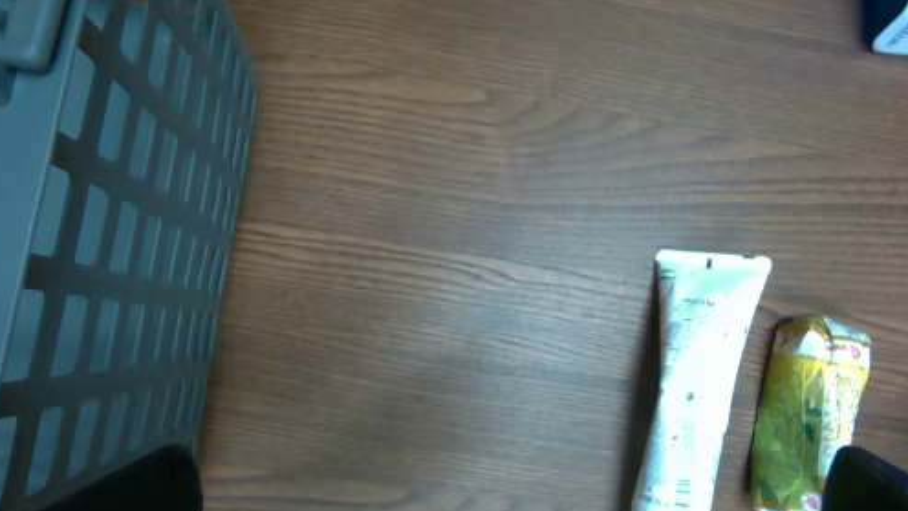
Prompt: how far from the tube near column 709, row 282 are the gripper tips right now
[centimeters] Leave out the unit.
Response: 33.6

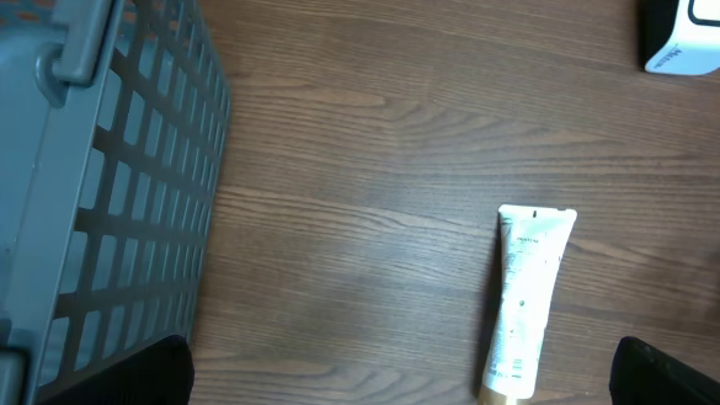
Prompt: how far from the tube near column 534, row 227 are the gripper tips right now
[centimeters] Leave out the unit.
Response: 33.6

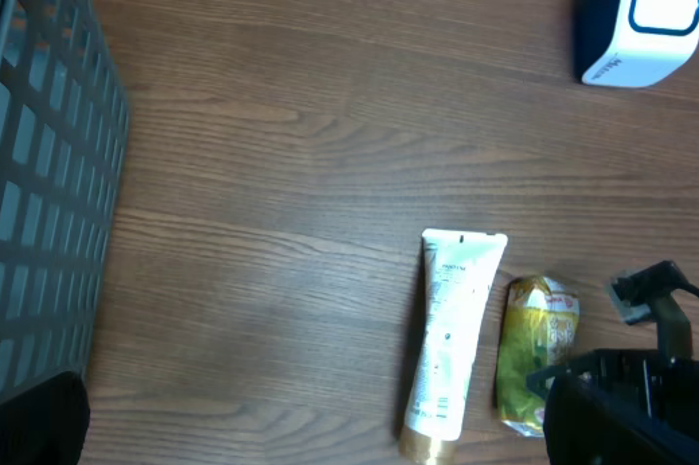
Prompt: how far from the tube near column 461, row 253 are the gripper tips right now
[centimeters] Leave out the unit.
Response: 33.6

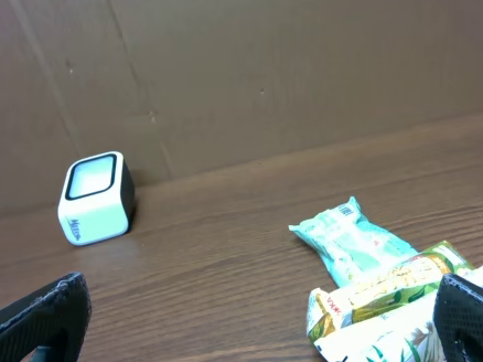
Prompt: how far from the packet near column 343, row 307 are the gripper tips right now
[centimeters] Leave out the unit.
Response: 18.3

